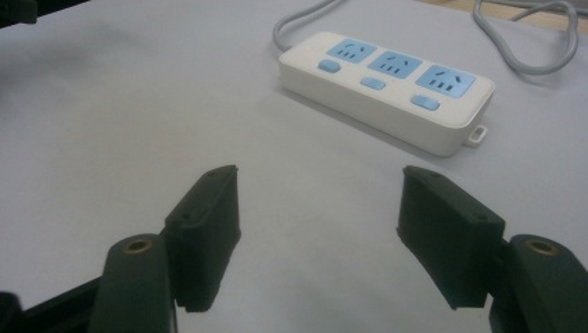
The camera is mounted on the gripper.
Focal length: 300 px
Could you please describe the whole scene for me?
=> A white power strip with light blue socket panels and switches rests on a pale, plain surface, with grey cable nearby. Two dark gripper fingers reach in from the bottom of the view, with nothing between them.
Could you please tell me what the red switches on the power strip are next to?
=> The switches are light blue, beside the sockets.
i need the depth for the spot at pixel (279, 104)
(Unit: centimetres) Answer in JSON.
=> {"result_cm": 27.2}
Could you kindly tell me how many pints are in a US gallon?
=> There are eight US pints in a US gallon.
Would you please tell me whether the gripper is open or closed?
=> The gripper is open.
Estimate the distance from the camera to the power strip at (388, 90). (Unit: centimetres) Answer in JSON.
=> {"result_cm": 22.4}
